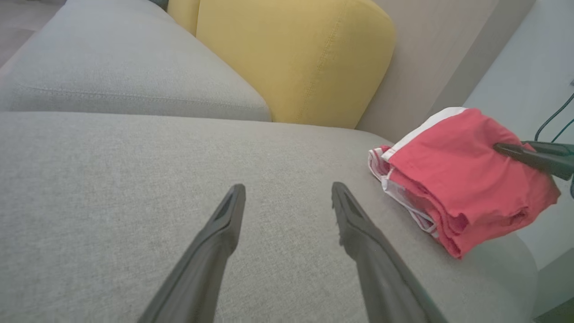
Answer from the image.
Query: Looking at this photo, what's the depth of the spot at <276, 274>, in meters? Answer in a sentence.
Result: It's roughly 0.168 meters from the lens.
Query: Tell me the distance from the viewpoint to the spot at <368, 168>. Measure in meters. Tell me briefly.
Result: Close to 0.377 meters.
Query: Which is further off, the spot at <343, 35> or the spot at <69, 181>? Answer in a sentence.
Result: The spot at <343, 35> sits farther back.
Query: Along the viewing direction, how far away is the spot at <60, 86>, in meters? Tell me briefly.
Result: Maybe 0.359 meters.
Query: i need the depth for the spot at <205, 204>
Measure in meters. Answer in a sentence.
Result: I'd say 0.197 meters.
